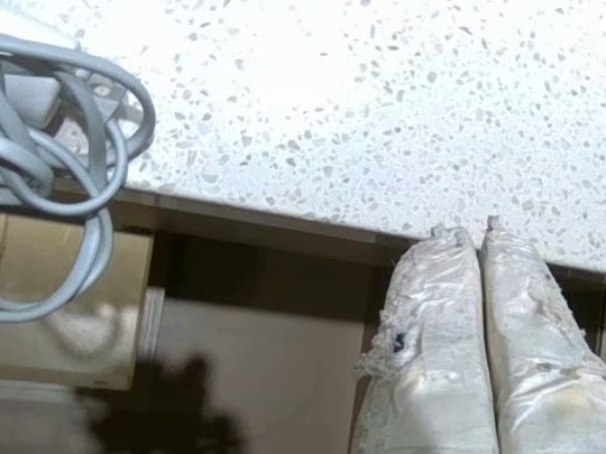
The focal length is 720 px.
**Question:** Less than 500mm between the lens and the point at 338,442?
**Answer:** no

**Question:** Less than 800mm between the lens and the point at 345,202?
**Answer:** yes

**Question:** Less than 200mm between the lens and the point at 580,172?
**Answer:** no

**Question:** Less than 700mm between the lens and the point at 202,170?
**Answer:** yes

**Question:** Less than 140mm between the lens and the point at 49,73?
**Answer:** no

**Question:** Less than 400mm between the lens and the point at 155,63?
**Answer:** yes

